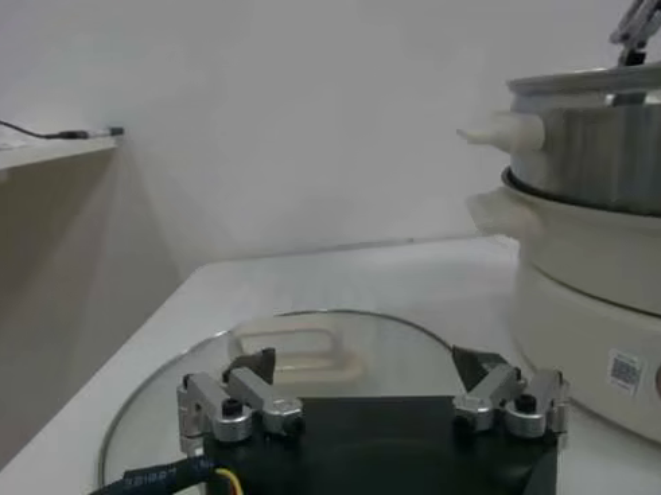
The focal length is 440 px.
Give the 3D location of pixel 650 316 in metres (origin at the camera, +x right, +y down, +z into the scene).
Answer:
(0.177, 0.038, 0.237)

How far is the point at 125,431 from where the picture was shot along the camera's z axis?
13.21 inches

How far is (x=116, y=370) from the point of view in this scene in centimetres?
43.1

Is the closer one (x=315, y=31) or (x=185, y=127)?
(x=315, y=31)

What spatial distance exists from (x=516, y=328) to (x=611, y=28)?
457mm

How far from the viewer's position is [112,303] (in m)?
0.747

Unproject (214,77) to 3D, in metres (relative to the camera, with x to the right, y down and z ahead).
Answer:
(-0.161, -0.237, 0.621)

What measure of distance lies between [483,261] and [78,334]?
68.0 centimetres

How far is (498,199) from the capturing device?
32.4 cm

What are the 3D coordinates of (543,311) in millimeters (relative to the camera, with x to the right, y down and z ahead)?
(150, 45, 306)

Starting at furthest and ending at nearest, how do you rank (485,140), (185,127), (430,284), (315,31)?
(185,127)
(315,31)
(430,284)
(485,140)

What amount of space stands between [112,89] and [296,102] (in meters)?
0.264

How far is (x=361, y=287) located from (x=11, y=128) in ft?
1.727

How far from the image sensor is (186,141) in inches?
25.69

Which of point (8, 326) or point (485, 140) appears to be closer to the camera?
point (485, 140)

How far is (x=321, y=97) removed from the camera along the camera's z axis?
0.620 metres

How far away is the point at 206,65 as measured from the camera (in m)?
0.616

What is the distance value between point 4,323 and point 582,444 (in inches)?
34.66

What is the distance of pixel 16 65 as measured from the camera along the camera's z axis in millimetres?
634

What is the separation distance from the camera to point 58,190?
68.9 centimetres

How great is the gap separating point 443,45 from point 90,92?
0.499m

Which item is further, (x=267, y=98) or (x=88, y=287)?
(x=88, y=287)

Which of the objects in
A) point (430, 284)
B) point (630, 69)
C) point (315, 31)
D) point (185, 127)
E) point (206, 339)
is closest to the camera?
point (630, 69)
